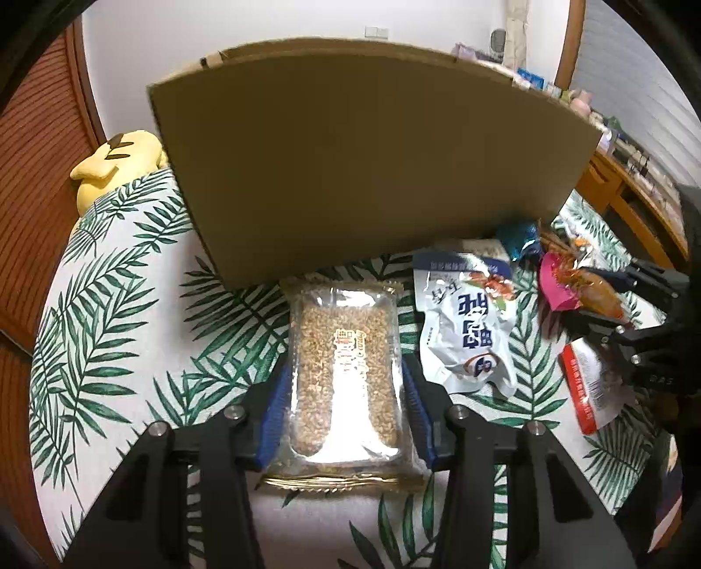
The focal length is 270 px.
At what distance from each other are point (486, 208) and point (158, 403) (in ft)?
0.773

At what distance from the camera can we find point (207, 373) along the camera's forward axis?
4.83 inches

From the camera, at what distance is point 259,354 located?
132 millimetres

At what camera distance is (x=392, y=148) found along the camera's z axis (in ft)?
0.341

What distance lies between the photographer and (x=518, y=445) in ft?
0.204

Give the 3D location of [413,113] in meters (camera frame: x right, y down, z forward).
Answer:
(0.027, -0.073, 0.090)

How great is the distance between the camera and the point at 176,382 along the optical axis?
11.7 cm

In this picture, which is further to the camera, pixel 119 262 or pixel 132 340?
pixel 119 262

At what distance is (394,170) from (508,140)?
0.073m

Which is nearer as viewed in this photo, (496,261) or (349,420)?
(349,420)

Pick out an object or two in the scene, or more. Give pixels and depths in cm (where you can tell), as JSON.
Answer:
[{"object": "clear grain-bar packet", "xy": [345, 372]}, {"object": "brown cardboard box", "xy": [373, 162], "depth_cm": 10.8}]

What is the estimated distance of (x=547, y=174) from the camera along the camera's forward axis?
0.482ft

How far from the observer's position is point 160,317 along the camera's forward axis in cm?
13.8

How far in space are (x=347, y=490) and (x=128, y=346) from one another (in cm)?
15.0

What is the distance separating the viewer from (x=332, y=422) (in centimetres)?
9.8

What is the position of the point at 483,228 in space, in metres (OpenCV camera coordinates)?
(0.103, -0.047, 0.182)

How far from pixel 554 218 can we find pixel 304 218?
251 millimetres

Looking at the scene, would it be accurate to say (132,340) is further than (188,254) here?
No
